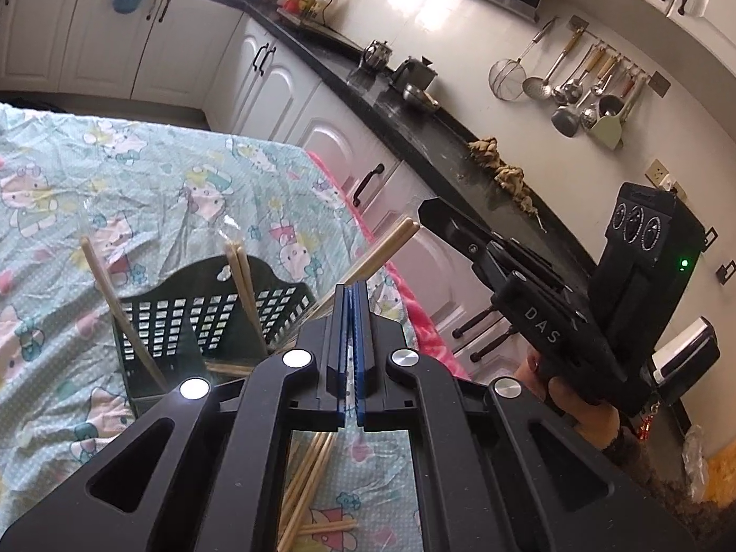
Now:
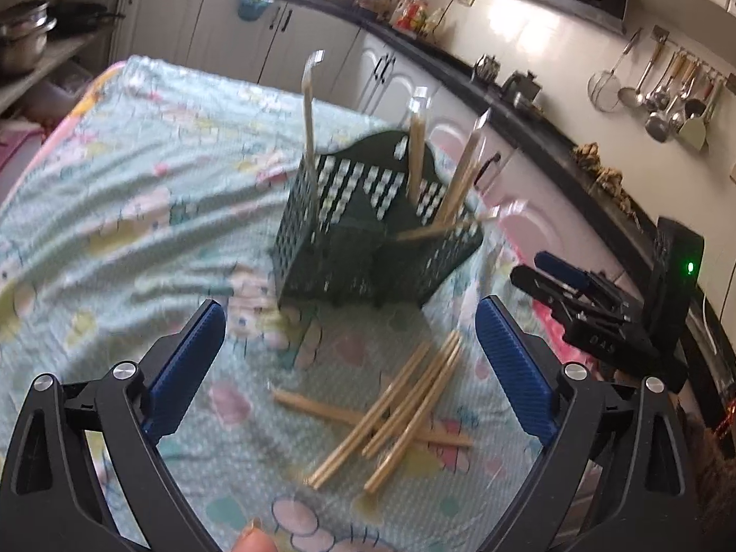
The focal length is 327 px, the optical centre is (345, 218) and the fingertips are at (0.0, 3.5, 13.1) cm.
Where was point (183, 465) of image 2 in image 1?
out of view
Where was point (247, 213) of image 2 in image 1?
[90, 328]
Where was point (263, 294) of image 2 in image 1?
[124, 423]
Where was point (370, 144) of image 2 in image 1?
[187, 275]
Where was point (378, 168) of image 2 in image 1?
[202, 298]
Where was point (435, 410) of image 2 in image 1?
[313, 505]
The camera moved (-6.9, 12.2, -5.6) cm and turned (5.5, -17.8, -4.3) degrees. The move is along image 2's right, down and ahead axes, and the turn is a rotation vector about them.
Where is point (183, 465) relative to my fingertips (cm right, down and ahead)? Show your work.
Match in image 1: out of view, so can't triangulate
Depth ≈ 14.8 cm
Right of the camera ≈ -10.6 cm
Down from the camera ≈ 16.2 cm
From the fingertips = (right, down, depth) - fingertips = (-10.6, 16.2, 14.8) - (0.0, 3.5, 13.1) = (-10.6, 12.7, 1.7) cm
Between the fingers? no
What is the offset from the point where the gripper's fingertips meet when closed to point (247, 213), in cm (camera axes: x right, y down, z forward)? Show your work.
Match in image 1: (90, 328)
Lens distortion: too large to triangulate
Depth ≈ 34.5 cm
Right of the camera ≈ -10.7 cm
Down from the camera ≈ -0.6 cm
From the fingertips = (right, down, depth) - fingertips = (-10.7, -0.6, 34.5) - (0.0, 3.5, 13.1) = (-10.7, -4.1, 21.4) cm
Between the fingers? no
